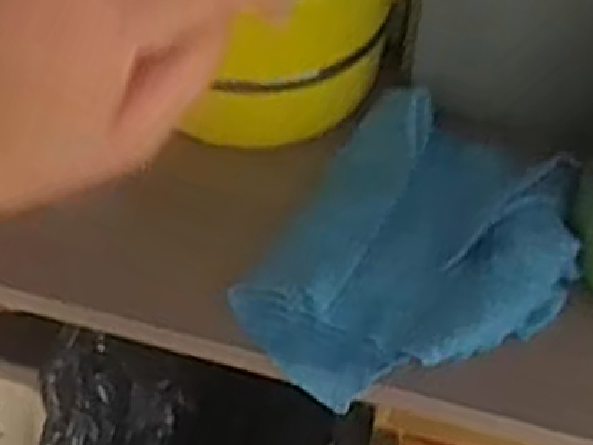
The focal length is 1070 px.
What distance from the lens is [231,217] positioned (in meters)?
0.591

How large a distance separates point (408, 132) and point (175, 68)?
0.818 feet

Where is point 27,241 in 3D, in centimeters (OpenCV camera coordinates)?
(-14.7, 1.1, 57.9)

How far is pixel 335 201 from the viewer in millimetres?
523

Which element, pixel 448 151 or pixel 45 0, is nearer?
pixel 45 0

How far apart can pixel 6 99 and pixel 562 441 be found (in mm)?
760

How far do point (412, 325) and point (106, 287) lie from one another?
0.193 meters

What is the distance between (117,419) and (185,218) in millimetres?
369

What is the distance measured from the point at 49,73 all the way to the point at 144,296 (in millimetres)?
328

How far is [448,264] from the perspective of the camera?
50.1cm

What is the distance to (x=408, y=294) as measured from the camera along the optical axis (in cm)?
49.7

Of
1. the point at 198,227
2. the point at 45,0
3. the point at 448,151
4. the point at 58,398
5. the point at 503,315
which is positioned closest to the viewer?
the point at 45,0

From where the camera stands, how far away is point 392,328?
49.0cm

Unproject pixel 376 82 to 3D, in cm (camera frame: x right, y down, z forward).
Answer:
(4.2, -7.4, 56.9)

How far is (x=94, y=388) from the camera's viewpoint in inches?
35.17

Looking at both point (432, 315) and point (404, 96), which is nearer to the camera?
point (432, 315)

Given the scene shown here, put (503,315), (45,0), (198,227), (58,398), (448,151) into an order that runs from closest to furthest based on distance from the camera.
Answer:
(45,0) → (503,315) → (448,151) → (198,227) → (58,398)

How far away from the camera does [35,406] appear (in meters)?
0.867

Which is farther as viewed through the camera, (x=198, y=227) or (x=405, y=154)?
(x=198, y=227)

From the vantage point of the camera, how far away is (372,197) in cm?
52.4

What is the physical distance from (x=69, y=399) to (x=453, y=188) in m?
0.464

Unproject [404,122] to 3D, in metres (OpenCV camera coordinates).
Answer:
(0.054, -0.050, 0.542)

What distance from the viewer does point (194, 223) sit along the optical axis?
0.593 m
